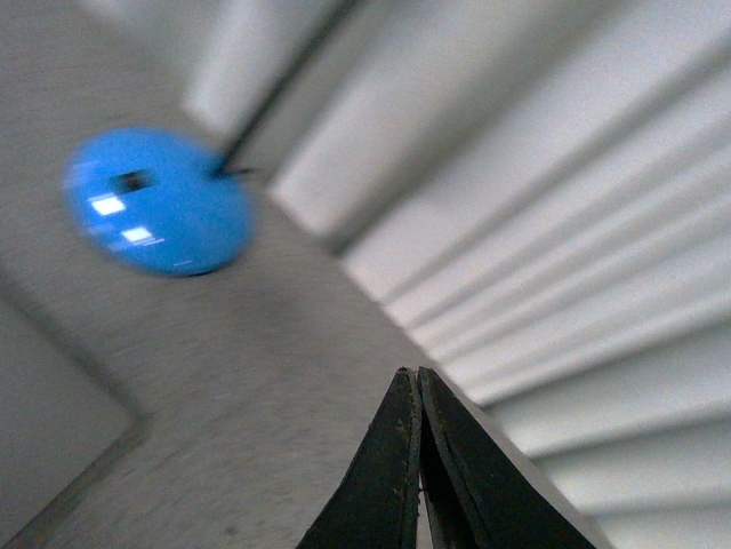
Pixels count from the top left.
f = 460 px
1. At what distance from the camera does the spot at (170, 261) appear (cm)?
Its depth is about 34 cm.
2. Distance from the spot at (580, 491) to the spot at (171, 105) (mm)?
Estimated: 589 mm.
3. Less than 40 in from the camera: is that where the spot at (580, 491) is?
yes
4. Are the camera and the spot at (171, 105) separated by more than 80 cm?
no
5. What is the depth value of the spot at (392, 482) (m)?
About 0.07 m from the camera.
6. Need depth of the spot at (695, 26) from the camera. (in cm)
Somewhere near 24 cm.
